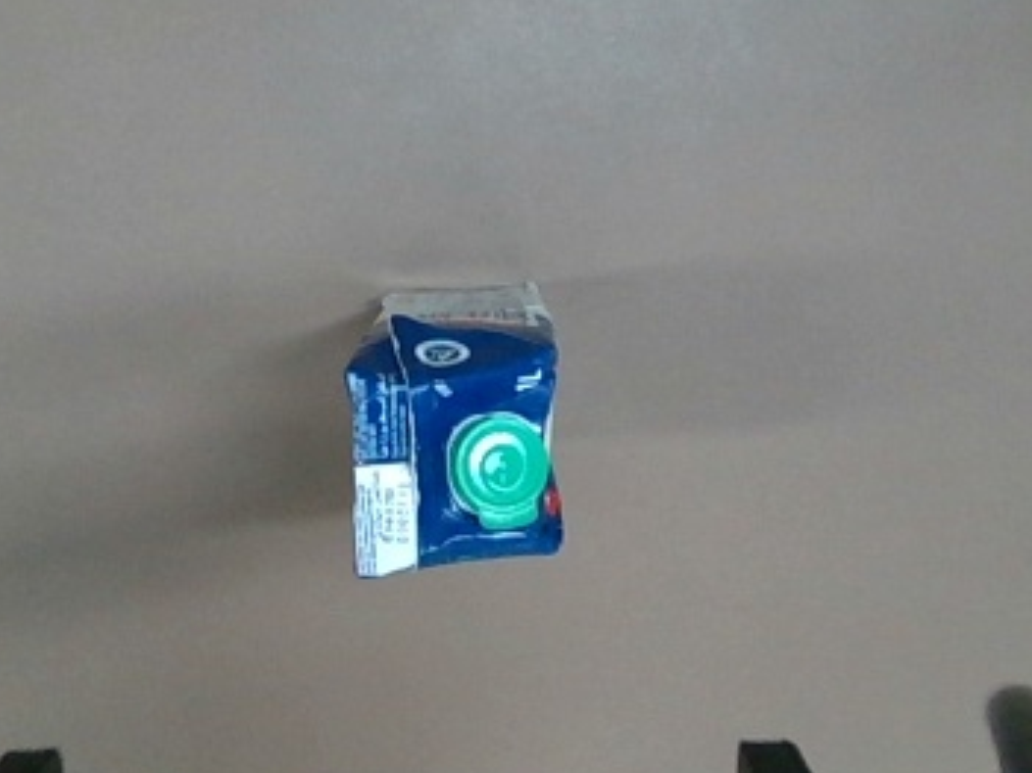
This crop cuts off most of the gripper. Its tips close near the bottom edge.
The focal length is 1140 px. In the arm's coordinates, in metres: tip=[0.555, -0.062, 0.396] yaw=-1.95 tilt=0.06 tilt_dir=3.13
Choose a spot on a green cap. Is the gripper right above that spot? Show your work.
Green cap: at (501, 454)
Spot straight below the gripper: (424, 428)
Offset right in the picture ≈ 0.025 m
Offset up in the picture ≈ -0.007 m
Picture right, in the arm's axes = (cos(yaw), sin(yaw)) = (cos(-1.95), sin(-1.95)) = (-0.370, -0.929)
Picture up, in the arm's axes = (-sin(yaw), cos(yaw)) = (0.929, -0.370)
Move = offset right × picture right + offset up × picture up = 0.025 × (-0.370, -0.929) + (-0.007) × (0.929, -0.370) = (-0.016, -0.021) m
Target = tip + move = (0.555, -0.062) + (-0.016, -0.021) = (0.539, -0.083) m
Distance to move = √((-0.016)² + (-0.021)²) = 0.026 m
Lined up (within 0.02 m)? 0.026 ≥ 0.02, so no
